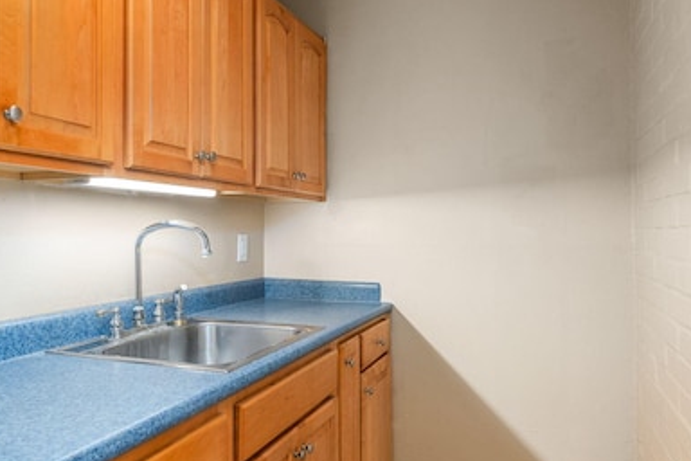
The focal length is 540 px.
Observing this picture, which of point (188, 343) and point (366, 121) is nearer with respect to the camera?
point (188, 343)

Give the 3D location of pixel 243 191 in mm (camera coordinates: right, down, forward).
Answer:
(-353, -129, 1860)

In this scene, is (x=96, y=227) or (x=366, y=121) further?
(x=366, y=121)

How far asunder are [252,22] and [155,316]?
1.06 m

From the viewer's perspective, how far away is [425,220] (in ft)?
7.77

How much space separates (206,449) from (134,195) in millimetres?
1025

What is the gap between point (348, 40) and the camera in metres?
2.52

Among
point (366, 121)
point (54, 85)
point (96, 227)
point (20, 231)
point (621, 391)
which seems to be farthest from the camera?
point (366, 121)

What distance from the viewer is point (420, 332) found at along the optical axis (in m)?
2.35

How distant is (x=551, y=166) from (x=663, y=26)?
0.65m

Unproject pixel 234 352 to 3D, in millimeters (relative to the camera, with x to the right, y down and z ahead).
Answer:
(-390, 428, 1855)

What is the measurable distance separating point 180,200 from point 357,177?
0.82 metres

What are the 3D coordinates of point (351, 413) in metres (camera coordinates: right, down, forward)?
(0.02, 0.65, 1.88)

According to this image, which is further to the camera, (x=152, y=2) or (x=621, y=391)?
(x=621, y=391)

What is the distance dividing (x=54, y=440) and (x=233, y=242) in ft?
5.23

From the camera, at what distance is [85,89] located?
1203 mm

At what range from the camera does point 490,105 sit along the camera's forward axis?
2.30 meters

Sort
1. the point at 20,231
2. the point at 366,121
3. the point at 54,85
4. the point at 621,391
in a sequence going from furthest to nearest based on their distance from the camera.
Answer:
the point at 366,121, the point at 621,391, the point at 20,231, the point at 54,85

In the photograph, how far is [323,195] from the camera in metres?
2.46

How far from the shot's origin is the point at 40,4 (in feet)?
3.61

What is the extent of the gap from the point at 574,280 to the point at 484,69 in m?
0.93

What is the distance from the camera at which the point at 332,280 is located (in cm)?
249

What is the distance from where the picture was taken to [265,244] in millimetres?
2611
